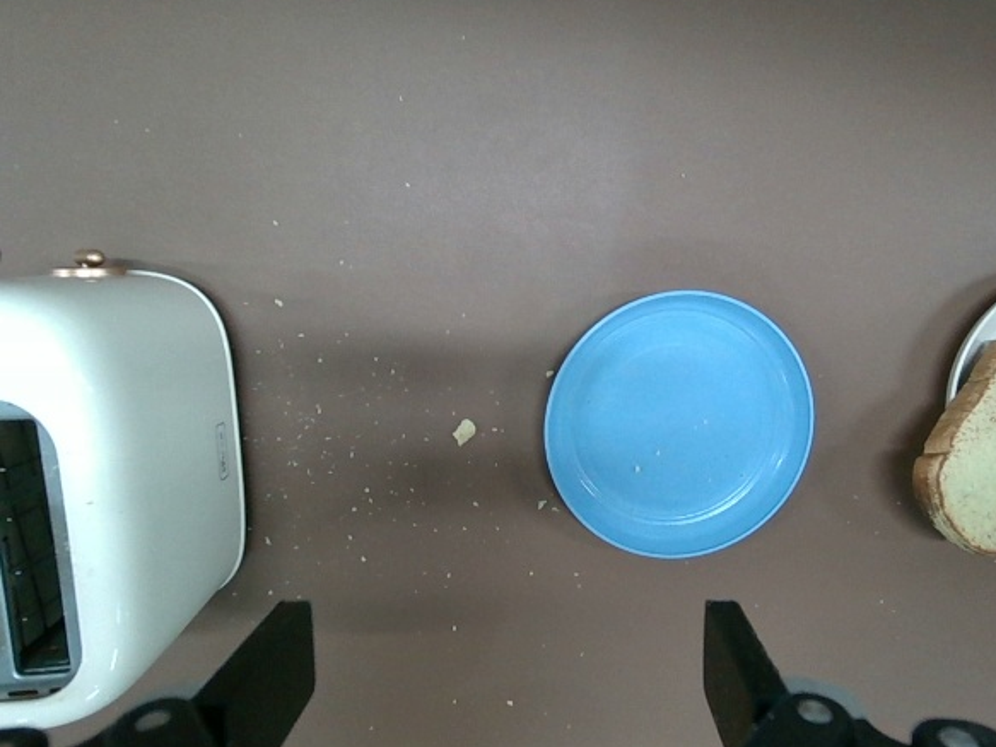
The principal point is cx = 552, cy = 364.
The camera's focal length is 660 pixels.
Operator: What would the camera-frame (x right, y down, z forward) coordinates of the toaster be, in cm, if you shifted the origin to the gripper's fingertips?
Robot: (-19.9, 1.8, 15.7)
